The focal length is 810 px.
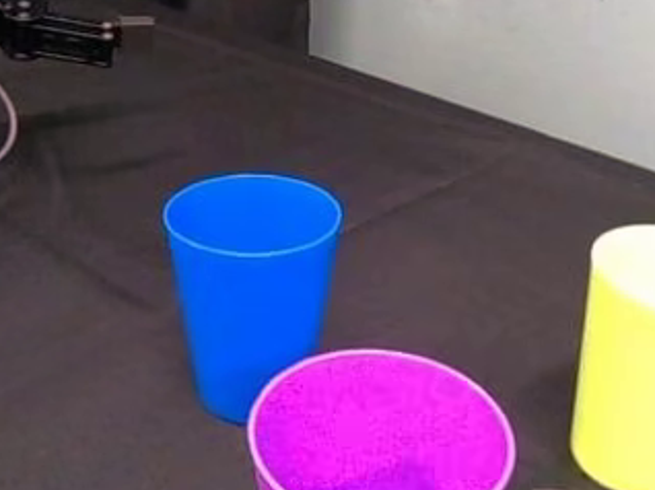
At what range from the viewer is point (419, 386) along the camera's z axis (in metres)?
0.22

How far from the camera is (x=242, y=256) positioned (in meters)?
0.26

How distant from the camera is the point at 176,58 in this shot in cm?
71.8

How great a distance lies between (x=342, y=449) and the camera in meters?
0.23

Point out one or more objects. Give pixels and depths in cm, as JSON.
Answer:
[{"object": "blue cup", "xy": [252, 287], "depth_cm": 27.0}]

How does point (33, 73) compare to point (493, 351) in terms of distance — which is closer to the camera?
point (493, 351)

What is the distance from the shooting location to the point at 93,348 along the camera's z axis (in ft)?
1.15

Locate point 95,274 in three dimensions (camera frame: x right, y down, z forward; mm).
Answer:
(-116, 15, 402)

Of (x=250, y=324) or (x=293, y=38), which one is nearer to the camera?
(x=250, y=324)

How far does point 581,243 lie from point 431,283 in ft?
0.33

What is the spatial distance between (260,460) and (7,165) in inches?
15.32

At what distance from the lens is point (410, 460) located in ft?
0.77

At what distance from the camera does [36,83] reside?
648 millimetres

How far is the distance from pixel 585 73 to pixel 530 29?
79 mm

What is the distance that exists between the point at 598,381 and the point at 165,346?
18.0 cm

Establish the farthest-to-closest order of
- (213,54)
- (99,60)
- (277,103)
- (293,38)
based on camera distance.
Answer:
(293,38) > (213,54) > (277,103) > (99,60)

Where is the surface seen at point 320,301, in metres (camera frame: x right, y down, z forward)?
(-0.003, 0.021, 0.293)

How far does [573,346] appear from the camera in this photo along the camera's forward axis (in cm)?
36.8
